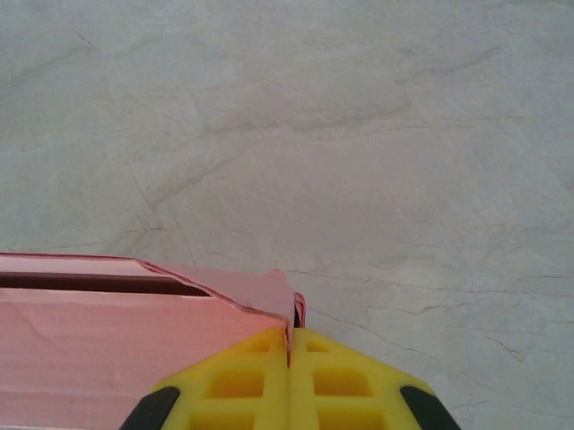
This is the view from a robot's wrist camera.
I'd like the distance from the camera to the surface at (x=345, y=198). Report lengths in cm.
about 23.5 centimetres
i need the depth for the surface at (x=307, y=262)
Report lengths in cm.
about 21.9 centimetres
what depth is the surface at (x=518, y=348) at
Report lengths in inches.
about 7.7 inches
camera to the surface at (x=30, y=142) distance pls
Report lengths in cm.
about 26.2 centimetres
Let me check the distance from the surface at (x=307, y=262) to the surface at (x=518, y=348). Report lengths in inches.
about 5.0 inches
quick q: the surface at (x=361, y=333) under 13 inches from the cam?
yes
